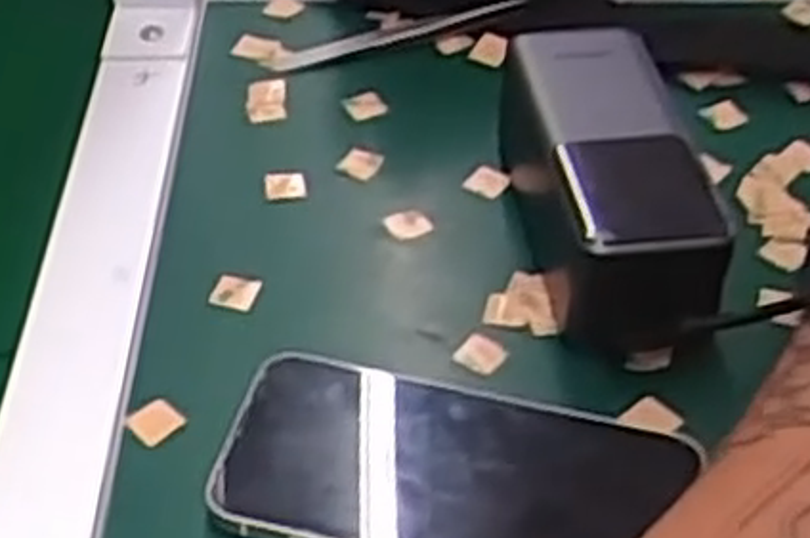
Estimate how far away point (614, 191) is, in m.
0.46
